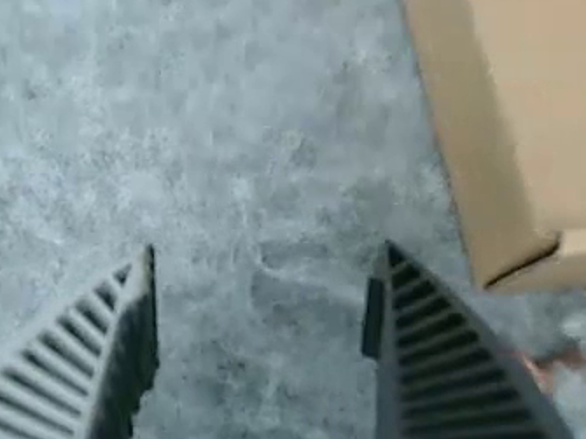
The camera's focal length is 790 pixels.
(1) Which is the more distant of the surface at (553, 263) and the surface at (565, 144)?
Solution: surface at (565, 144)
(2) Camera-wise, the surface at (279, 34) or the surface at (329, 427), which is closer?
Solution: surface at (329, 427)
(3) Along the viewing direction, how far away is the surface at (504, 34)? Answer in cm. Number only.
Solution: 25.2
(4) Measure the straight-line distance from the surface at (504, 34) to the surface at (240, 2). Answer in cm. Number only.
Solution: 8.4
(5) Not the pixel distance, the real one: how far is the surface at (565, 144) from the surface at (350, 49)? Answer in cm. Number only.
Solution: 7.0
(6) How far away from the viewer does the surface at (350, 49) sit? Answer in cm. Number only.
Solution: 24.3
(7) Would the surface at (240, 2) be more than 44cm from the camera in this shot? True or false?
Solution: false
